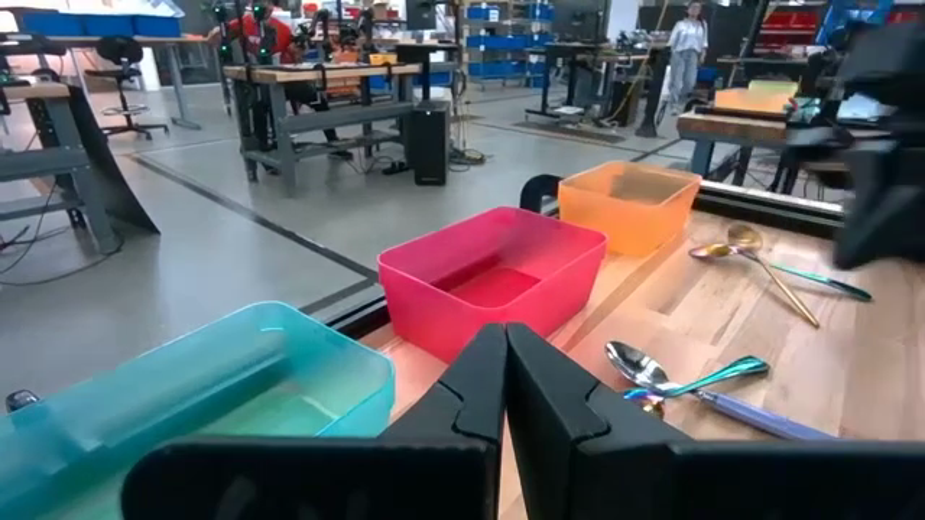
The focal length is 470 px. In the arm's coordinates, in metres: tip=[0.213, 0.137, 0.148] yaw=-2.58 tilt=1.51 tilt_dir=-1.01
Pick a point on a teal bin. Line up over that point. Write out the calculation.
Teal bin: pixel (262, 376)
Spot straight below the gripper: below the picture
Offset right in the picture ≈ -0.145 m
Offset up in the picture ≈ 0.161 m
Picture right, in the arm's axes = (cos(yaw), sin(yaw)) = (cos(-2.58), sin(-2.58)) = (-0.846, -0.533)
Picture up, in the arm's axes = (-sin(yaw), cos(yaw)) = (0.533, -0.846)
Move = offset right × picture right + offset up × picture up = -0.145 × (-0.846, -0.533) + 0.161 × (0.533, -0.846) = (0.208, -0.059) m
Target = tip + move = (0.213, 0.137) + (0.208, -0.059) = (0.421, 0.078) m
Distance to move = √(0.208² + (-0.059)²) = 0.216 m
Lined up to begin with (within 0.02 m)? 0.216 ≥ 0.02, so no
